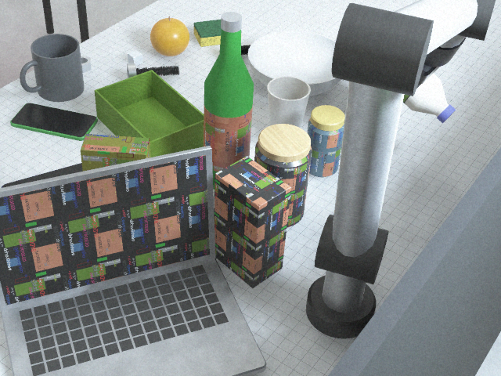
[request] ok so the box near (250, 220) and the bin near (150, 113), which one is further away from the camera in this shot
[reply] bin
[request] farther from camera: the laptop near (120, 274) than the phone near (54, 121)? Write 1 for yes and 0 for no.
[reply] 0
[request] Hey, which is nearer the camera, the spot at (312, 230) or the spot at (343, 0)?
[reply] spot at (312, 230)
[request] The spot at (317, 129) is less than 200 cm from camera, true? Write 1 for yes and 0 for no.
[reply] 1
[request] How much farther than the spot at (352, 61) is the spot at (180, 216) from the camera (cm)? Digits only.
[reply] 36.6
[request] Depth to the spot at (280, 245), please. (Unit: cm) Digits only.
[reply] 109.9
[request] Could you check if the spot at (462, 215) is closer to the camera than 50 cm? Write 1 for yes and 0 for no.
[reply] 0
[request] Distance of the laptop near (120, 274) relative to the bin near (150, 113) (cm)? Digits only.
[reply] 41.7
